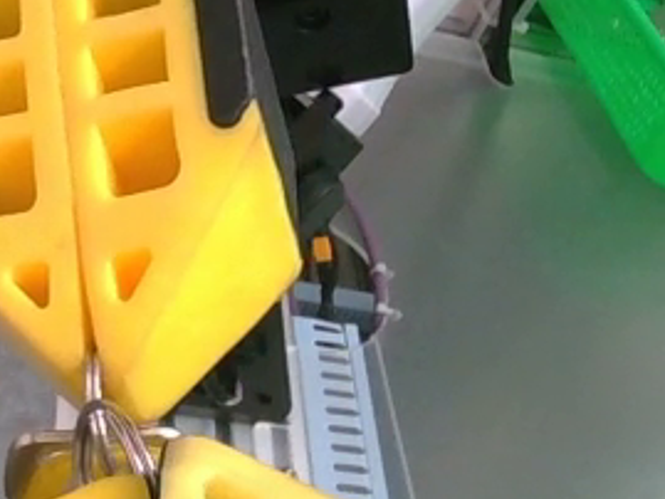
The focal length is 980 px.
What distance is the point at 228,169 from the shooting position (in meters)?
0.117

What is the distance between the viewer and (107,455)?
0.363 ft

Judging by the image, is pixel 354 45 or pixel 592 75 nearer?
pixel 354 45

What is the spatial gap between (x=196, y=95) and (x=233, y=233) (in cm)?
1.8

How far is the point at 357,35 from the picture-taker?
0.588 ft

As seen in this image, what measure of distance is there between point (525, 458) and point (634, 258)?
21.5cm

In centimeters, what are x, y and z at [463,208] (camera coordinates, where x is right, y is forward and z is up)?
(8.6, 69.2, 2.9)

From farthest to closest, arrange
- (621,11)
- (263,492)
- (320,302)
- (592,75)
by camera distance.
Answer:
(592,75) → (621,11) → (320,302) → (263,492)

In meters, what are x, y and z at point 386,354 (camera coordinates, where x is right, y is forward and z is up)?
(0.029, 0.582, -0.059)

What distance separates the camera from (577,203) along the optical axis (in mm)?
745

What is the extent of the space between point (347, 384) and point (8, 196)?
44.2cm

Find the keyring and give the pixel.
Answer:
(114, 440)

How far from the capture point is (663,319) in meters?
0.696

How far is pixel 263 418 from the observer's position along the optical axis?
1.695 ft

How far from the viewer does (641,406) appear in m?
0.636

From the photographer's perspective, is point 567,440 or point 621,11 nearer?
point 567,440

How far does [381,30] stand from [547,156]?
0.610 m

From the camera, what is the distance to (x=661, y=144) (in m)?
0.760
